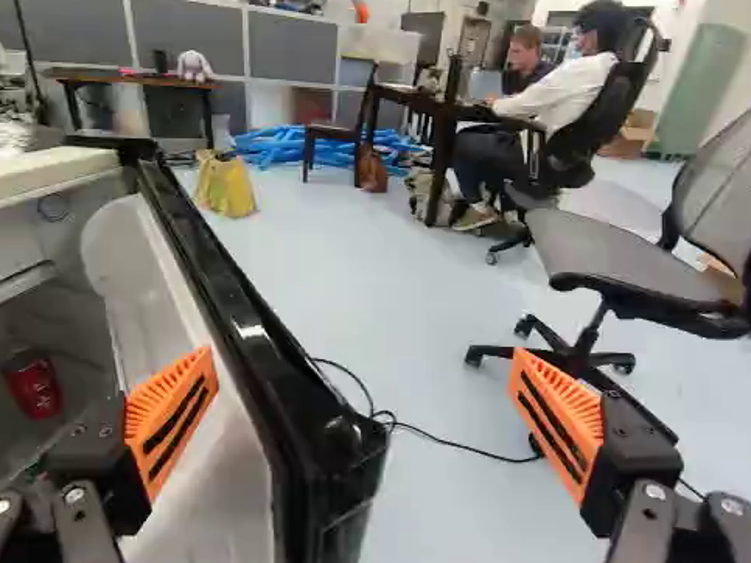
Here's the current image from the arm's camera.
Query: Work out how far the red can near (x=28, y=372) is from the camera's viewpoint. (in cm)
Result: Its depth is about 51.7 cm.
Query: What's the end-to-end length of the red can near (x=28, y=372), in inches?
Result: It's 4.4 in long.
